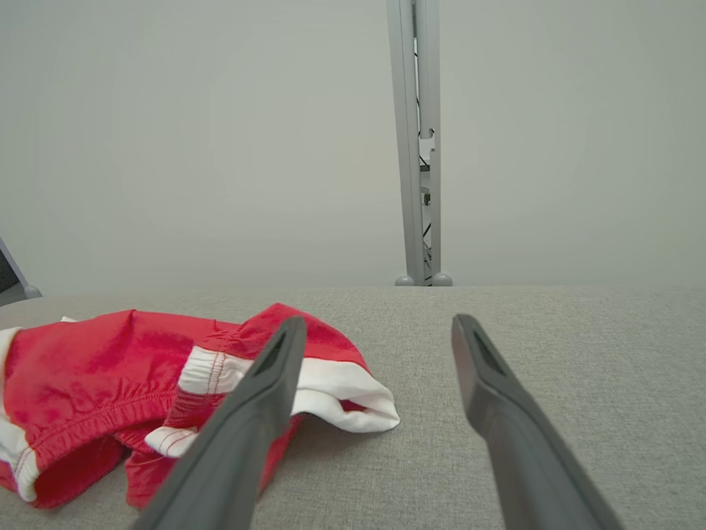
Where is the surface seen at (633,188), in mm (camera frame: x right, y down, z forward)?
(453, -124, 566)

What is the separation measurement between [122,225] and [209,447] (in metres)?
0.90

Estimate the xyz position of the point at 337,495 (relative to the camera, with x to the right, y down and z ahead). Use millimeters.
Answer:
(-9, 123, 185)

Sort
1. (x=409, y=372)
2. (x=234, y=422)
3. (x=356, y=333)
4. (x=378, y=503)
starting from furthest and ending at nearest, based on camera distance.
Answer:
(x=356, y=333)
(x=409, y=372)
(x=378, y=503)
(x=234, y=422)

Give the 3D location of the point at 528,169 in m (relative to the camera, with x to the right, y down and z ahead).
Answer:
(0.288, -0.157, 0.595)

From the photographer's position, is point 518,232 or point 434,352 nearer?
point 434,352

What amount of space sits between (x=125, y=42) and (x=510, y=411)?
0.82m

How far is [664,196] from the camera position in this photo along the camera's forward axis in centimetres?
56.0

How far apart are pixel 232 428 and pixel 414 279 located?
67.2 cm

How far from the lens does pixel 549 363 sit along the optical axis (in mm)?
258

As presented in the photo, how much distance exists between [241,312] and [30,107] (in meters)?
0.71

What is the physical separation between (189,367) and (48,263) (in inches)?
39.13

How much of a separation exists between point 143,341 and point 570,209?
63.9 cm

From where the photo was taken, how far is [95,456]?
20.8 centimetres

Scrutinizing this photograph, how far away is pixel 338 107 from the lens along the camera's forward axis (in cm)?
62.1

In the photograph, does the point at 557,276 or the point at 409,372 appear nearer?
the point at 409,372

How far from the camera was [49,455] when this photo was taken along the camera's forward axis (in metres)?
0.19

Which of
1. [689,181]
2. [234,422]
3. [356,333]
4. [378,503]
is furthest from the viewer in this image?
[689,181]

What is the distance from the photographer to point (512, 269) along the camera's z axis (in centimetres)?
67.3

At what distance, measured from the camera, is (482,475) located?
183 mm

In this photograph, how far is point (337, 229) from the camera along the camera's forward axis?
71.1cm

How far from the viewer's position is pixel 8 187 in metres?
0.84

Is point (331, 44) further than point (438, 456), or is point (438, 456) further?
point (331, 44)
